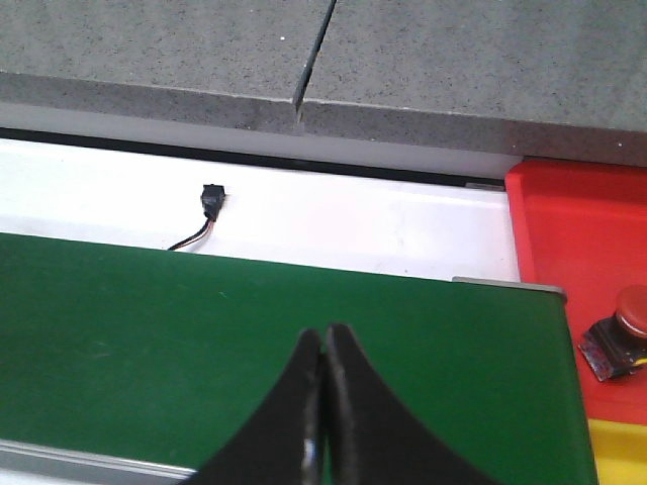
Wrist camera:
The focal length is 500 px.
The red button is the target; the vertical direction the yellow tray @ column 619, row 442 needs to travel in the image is up.
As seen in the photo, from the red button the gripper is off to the left.
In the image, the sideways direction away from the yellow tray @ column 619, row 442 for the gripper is left.
